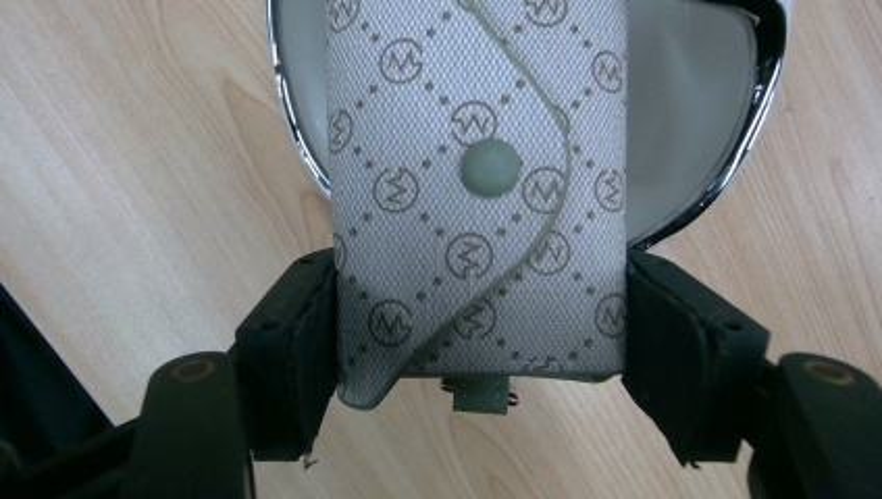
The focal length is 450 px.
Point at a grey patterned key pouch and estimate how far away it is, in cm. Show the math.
Location: (479, 188)
Opposite edges: (333, 204), (623, 204)
Span in the image = 623 - 333 = 290 px
Real span ≈ 5.4 cm
Distance from the camera = focal length * real span / span in the image = 450 * 5.4 / 290 = 8.4 cm
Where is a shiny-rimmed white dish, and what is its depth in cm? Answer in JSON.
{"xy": [764, 94], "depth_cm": 9.9}
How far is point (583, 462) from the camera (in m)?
0.23
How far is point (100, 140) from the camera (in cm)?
18.9
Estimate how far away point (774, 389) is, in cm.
6.5
